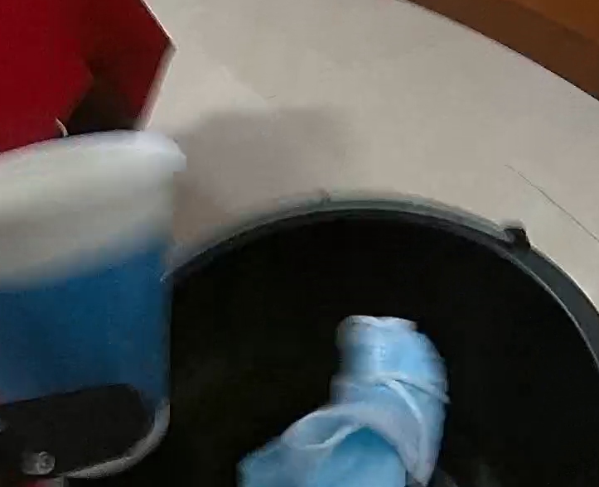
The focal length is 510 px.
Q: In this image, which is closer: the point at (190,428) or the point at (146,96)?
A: The point at (190,428).
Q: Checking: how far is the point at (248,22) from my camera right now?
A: About 114.4 centimetres.
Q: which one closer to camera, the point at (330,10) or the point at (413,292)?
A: The point at (413,292).
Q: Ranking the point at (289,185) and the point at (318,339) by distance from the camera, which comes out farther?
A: The point at (289,185).
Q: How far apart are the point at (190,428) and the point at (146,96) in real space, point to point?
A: About 55.3 centimetres.
